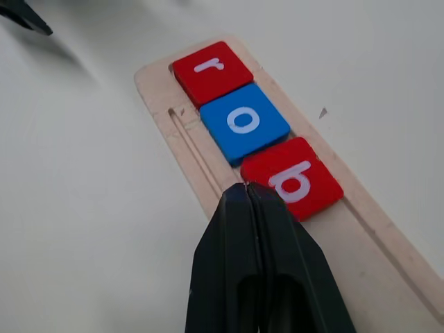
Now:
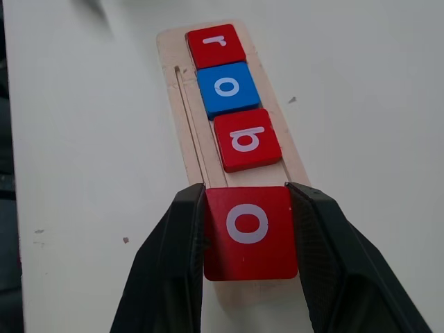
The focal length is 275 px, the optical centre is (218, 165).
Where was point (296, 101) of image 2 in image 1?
[328, 113]
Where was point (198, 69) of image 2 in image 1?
[199, 105]
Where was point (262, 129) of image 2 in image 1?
[307, 164]
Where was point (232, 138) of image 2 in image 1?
[274, 186]
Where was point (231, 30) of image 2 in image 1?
[225, 49]
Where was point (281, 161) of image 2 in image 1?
[342, 199]
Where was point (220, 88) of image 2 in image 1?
[236, 124]
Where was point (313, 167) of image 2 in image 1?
[381, 194]
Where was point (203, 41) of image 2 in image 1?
[195, 69]
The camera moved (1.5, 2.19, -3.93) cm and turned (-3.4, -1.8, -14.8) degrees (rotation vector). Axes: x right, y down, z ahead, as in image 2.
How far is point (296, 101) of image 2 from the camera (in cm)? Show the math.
Match in image 1: (328, 113)
Lens distortion: small
With the camera's turn undone = (328, 113) rotated by (3.4, 1.8, 14.8) degrees = (351, 127)
Parallax in x = 351 - 296 = 55 px
Pixels from centre = 351 - 218 = 133 px
Depth = (focal length · move right - pixels from centre · move ahead) / parallax = (275 · 1.5 - 133 · (-3.93)) / 55 = (412.5 - (-522.69)) / 55 = 935.19 / 55 = 17.0 cm
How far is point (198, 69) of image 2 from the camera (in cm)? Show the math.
Match in image 1: (199, 105)
Lens distortion: small
With the camera's turn undone = (199, 105) rotated by (3.4, 1.8, 14.8) degrees = (226, 86)
Parallax in x = 226 - 198 = 28 px
Pixels from centre = 226 - 218 = 8 px
Depth = (focal length · move right - pixels from centre · move ahead) / parallax = (275 · 1.5 - 8 · (-3.93)) / 28 = (412.5 - (-31.44)) / 28 = 443.94 / 28 = 15.9 cm
